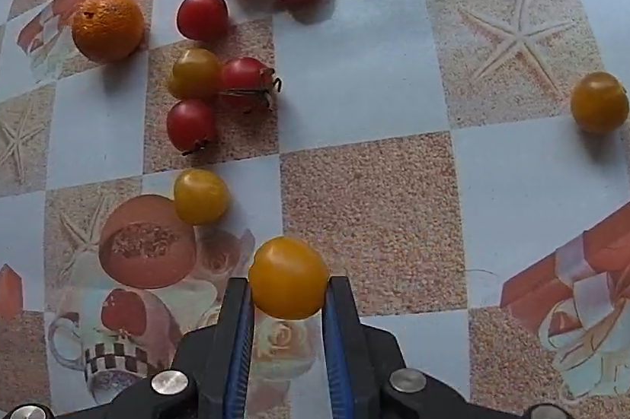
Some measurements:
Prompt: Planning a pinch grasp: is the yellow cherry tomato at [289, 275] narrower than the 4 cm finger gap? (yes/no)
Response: Yes.

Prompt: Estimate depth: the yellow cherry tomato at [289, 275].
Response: 11.7 cm.

